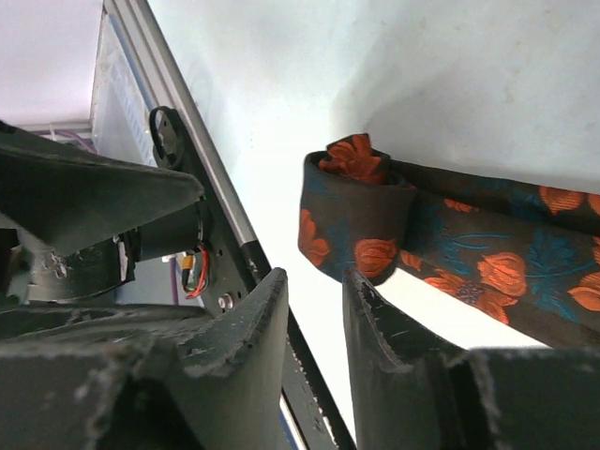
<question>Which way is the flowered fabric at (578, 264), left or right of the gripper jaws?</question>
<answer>Right.</answer>
